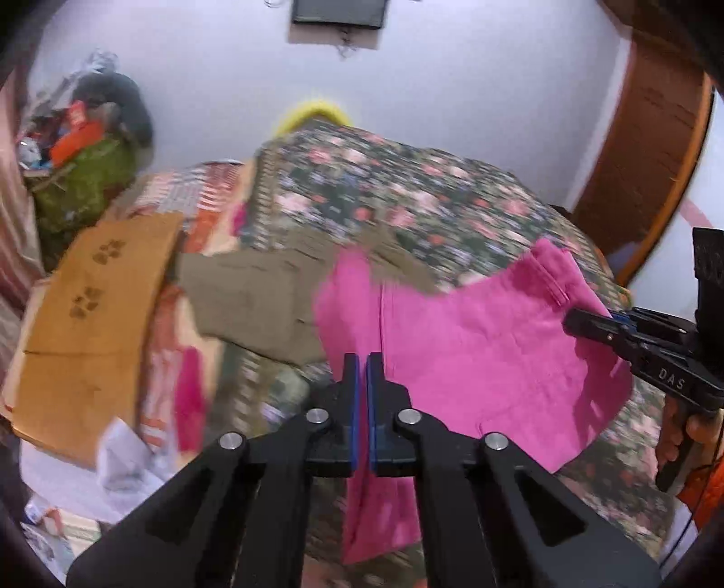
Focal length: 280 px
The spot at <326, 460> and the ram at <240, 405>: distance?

I don't see the ram anywhere in the frame.

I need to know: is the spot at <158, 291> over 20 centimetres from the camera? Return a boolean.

true

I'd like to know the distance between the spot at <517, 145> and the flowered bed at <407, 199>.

Around 156.7 centimetres.

